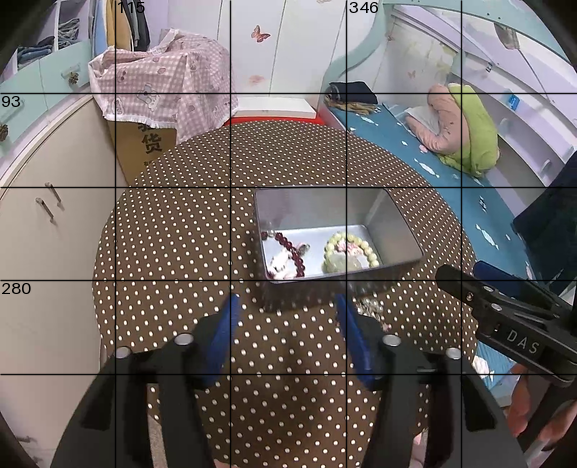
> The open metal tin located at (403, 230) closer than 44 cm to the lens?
yep
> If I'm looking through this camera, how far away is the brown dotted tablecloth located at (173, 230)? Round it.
That's 24 cm.
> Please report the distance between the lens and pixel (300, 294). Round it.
Somewhere near 18 cm.
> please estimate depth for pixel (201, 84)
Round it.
Its depth is about 70 cm.
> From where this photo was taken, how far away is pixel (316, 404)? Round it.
15 cm from the camera.
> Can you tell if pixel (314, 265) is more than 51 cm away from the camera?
nope
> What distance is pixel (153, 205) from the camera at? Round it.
26 cm or so.
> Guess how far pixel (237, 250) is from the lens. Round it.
It's 24 cm away.
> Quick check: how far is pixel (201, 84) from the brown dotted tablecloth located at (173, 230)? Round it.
~82 cm
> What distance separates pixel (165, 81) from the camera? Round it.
Roughly 57 cm from the viewpoint.
